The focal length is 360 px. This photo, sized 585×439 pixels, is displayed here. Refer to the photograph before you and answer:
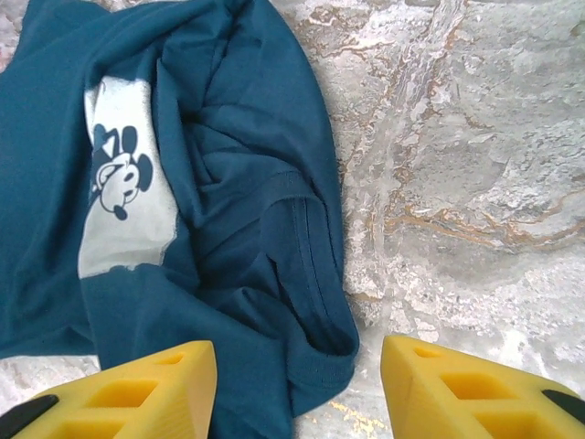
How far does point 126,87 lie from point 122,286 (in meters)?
0.171

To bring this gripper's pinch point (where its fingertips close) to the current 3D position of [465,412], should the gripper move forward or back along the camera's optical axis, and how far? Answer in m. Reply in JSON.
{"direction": "back", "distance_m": 0.035}

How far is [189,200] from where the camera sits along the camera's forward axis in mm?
269

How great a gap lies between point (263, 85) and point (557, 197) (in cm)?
21.5

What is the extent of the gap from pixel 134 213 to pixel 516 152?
27.8cm

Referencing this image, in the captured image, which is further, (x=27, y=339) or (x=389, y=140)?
(x=27, y=339)

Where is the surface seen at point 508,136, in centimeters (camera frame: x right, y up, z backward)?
(13.4, 5.2, -22.0)

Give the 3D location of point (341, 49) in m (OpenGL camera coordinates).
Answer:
(0.037, 0.131, -0.275)

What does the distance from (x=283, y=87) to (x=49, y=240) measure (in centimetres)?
26.7

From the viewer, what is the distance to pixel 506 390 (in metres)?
0.064

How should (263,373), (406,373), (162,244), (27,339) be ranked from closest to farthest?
(406,373)
(263,373)
(162,244)
(27,339)

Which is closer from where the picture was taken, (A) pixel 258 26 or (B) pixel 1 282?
(A) pixel 258 26

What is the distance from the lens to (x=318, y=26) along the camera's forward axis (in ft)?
0.938

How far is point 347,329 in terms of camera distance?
0.731 ft

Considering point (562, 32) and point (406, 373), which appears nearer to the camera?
point (406, 373)

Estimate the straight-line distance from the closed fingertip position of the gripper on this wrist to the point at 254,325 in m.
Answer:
0.135

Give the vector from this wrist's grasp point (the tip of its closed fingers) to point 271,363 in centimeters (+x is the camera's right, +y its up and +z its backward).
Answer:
(-1.5, -5.0, -11.9)

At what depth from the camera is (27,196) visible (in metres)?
0.365

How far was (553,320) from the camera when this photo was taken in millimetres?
196

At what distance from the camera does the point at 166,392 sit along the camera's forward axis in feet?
0.216

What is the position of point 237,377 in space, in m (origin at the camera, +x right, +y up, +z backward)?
(-0.034, -0.096, -0.216)

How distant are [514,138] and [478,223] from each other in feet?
0.188

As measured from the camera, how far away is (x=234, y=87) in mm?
298

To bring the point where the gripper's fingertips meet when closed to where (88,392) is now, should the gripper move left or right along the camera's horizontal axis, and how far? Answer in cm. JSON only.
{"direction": "left", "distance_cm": 4.0}

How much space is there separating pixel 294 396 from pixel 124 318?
12.3 centimetres

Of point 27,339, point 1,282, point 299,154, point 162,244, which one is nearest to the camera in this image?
point 299,154

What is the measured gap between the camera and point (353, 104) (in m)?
0.263
